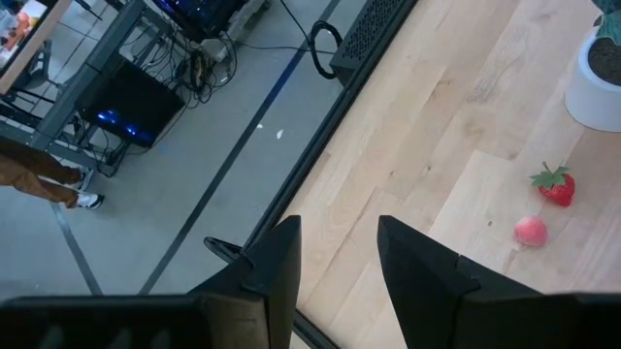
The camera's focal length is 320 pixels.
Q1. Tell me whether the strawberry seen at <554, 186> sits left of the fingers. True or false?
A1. False

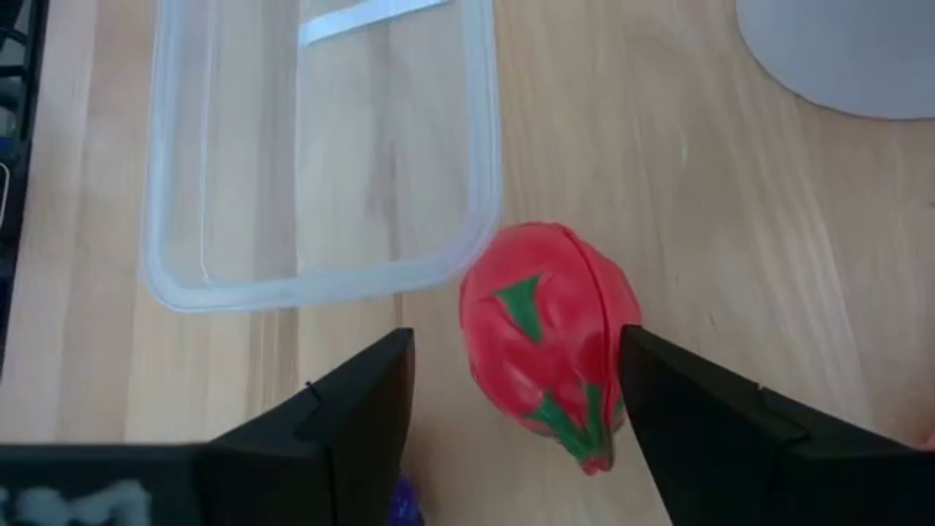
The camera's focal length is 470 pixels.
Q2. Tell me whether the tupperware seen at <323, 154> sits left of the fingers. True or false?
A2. True

